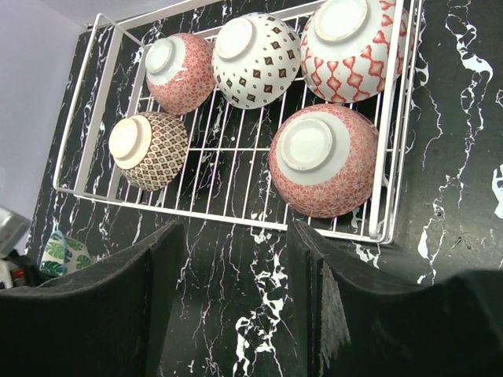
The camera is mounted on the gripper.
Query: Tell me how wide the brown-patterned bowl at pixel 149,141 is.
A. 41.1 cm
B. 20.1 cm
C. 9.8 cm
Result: C. 9.8 cm
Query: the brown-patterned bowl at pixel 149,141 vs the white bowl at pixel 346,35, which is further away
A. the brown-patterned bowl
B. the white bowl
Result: A. the brown-patterned bowl
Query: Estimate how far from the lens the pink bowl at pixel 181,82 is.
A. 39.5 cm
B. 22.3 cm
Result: A. 39.5 cm
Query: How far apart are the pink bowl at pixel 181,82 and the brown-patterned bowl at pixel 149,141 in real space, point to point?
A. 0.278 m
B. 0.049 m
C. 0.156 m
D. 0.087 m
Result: D. 0.087 m
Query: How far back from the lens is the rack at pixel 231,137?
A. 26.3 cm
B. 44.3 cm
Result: B. 44.3 cm
